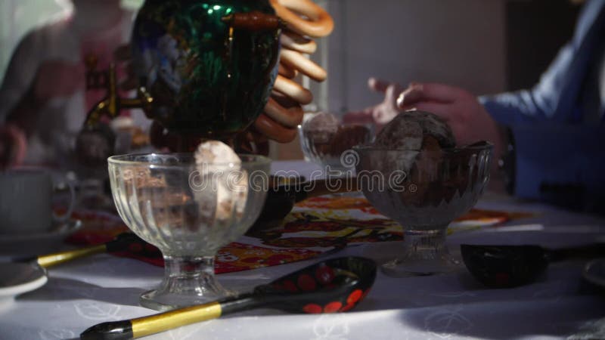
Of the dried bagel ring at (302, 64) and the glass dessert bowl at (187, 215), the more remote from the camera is the dried bagel ring.
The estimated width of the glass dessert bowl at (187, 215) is 94 mm.
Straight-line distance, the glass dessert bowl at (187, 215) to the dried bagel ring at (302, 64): 298 mm.
